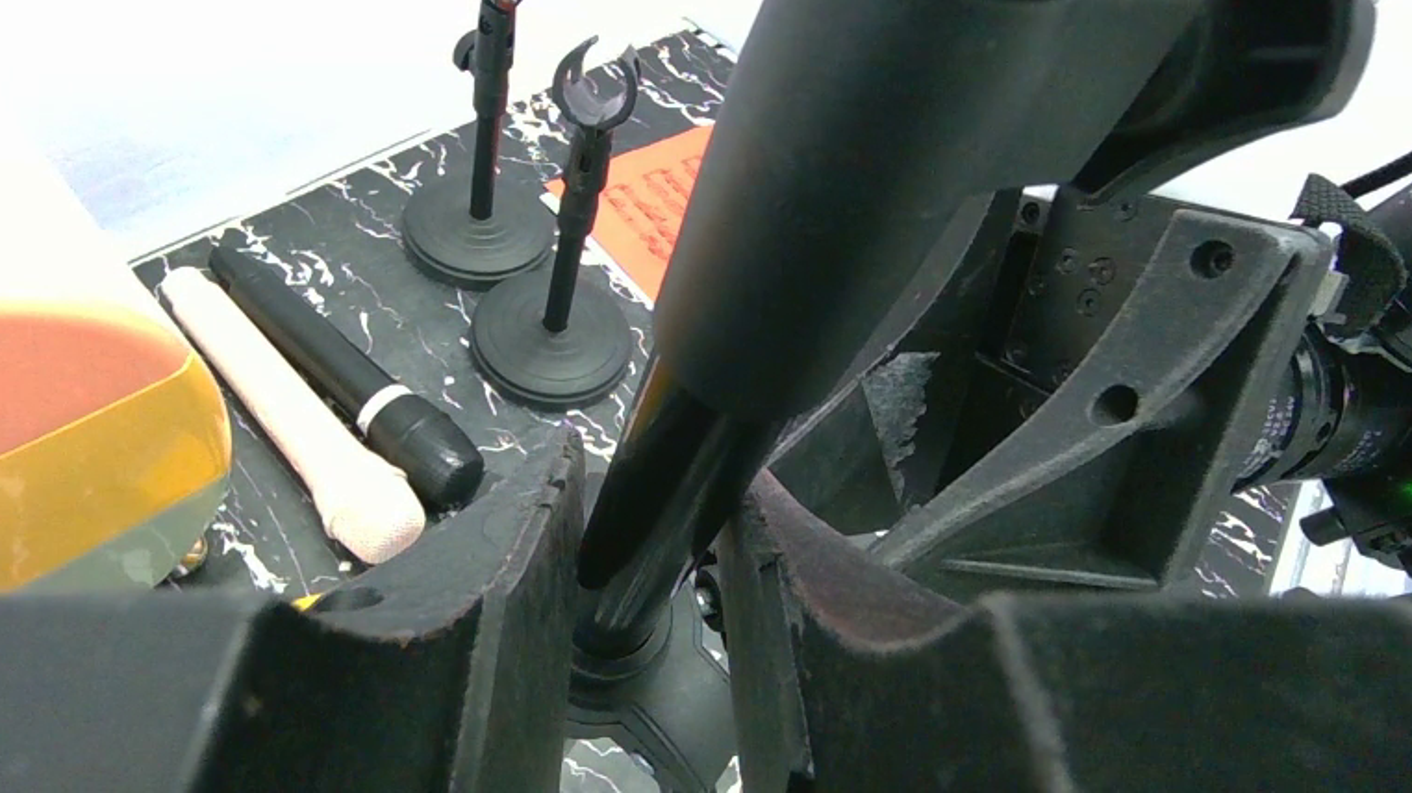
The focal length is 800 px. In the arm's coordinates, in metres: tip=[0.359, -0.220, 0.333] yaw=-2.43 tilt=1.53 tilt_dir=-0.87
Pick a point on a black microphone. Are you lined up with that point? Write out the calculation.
Black microphone: pixel (412, 432)
Where the gripper would land if lowered straight down: (499, 752)
Gap right in the image ≈ -0.069 m
Gap up in the image ≈ 0.164 m
Image right, in the arm's axes = (cos(yaw), sin(yaw)) = (cos(-2.43), sin(-2.43)) = (-0.757, -0.653)
Image up, in the arm's axes = (-sin(yaw), cos(yaw)) = (0.653, -0.757)
Move = gap right × image right + gap up × image up = -0.069 × (-0.757, -0.653) + 0.164 × (0.653, -0.757) = (0.159, -0.079) m
New position = tip + move = (0.359, -0.220) + (0.159, -0.079) = (0.518, -0.299) m
Distance to move = √(0.159² + (-0.079)²) = 0.178 m
Lined up (within 0.02 m)? 0.178 ≥ 0.02, so no
